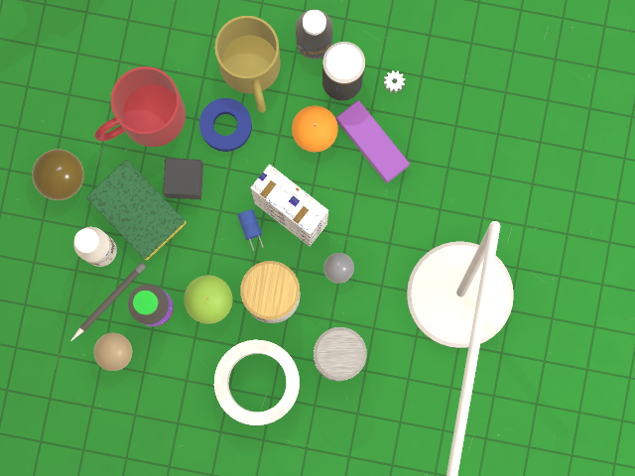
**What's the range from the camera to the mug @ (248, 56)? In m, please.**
about 2.23 m

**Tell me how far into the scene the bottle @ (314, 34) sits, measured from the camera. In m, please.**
about 2.12 m

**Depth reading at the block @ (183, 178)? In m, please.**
about 2.17 m

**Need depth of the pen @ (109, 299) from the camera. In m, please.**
about 2.19 m

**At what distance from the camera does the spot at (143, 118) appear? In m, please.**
about 2.22 m

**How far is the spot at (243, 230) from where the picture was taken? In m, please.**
about 2.19 m

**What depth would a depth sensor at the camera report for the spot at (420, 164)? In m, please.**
about 2.22 m

